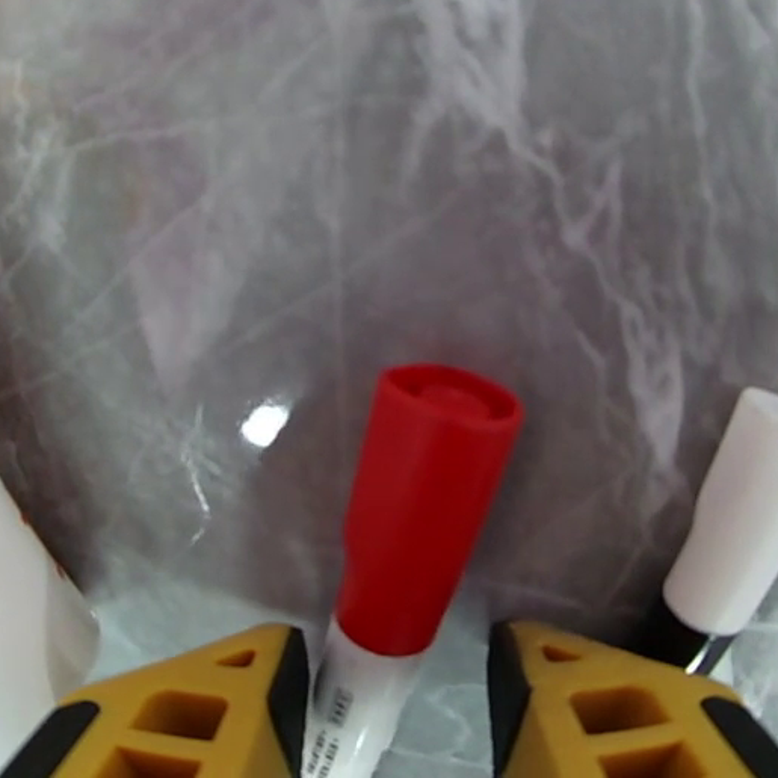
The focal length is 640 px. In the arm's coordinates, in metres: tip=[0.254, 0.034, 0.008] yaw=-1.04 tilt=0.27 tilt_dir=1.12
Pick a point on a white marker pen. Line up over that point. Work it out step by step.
White marker pen: at (369, 676)
Spot straight below the gripper: (419, 648)
Gap right in the image ~ -0.005 m
Gap up in the image ~ 0.004 m
Image right, in the arm's axes = (cos(yaw), sin(yaw)) = (cos(-1.04), sin(-1.04)) = (0.506, -0.862)
Image up, in the arm's axes = (-sin(yaw), cos(yaw)) = (0.862, 0.506)
Move = gap right * image right + gap up * image up = -0.005 * (0.506, -0.862) + 0.004 * (0.862, 0.506) = (0.001, 0.006) m
Target = tip + move = (0.254, 0.034) + (0.001, 0.006) = (0.255, 0.040) m
Length of the move = sqrt(0.001**2 + 0.006**2) = 0.006 m
Lined up to begin with (within 0.02 m)? 0.006 < 0.02, so yes
